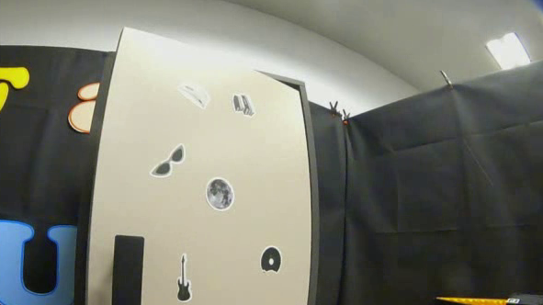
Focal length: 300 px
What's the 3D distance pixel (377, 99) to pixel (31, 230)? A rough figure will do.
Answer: ~2.6 m
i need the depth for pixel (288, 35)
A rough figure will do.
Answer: ~2.1 m
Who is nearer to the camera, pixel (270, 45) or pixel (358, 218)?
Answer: pixel (358, 218)
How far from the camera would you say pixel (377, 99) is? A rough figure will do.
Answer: ~2.4 m
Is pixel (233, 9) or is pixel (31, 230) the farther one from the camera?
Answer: pixel (233, 9)
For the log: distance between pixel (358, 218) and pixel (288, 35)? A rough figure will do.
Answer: ~1.6 m
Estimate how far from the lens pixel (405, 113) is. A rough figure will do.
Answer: ~1.3 m
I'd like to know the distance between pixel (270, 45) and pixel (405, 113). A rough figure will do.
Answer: ~1.0 m
